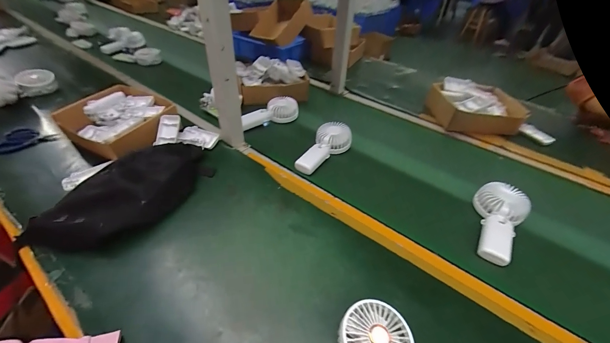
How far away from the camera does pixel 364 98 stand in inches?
34.65

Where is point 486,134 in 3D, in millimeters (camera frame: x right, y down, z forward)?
(499, -103, 740)

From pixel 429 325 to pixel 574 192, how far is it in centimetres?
53.3

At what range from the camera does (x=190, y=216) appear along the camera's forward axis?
488 mm

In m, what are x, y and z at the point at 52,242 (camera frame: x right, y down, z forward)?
(-0.411, 0.116, 0.437)

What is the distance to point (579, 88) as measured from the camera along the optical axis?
78.5 centimetres

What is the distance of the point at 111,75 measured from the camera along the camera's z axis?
0.918 m

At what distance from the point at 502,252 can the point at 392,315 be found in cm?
24.3

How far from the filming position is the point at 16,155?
0.605 metres

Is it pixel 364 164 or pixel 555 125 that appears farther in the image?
pixel 555 125

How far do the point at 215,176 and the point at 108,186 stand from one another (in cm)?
18.3

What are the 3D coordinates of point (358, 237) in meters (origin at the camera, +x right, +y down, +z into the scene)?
(0.094, 0.117, 0.477)

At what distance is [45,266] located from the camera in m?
0.419

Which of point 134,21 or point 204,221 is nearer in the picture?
point 204,221

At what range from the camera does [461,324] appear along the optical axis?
0.378 meters

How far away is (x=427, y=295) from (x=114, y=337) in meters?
0.433

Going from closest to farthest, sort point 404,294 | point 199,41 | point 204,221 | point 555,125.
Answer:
1. point 404,294
2. point 204,221
3. point 555,125
4. point 199,41

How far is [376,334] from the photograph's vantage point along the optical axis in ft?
1.065

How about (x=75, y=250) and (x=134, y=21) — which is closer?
(x=75, y=250)

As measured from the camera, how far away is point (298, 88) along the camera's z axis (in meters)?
0.846

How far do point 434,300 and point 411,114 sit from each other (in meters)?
0.555

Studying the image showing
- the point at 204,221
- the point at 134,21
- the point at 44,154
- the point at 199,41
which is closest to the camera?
the point at 204,221

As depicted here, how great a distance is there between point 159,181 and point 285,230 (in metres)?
0.248
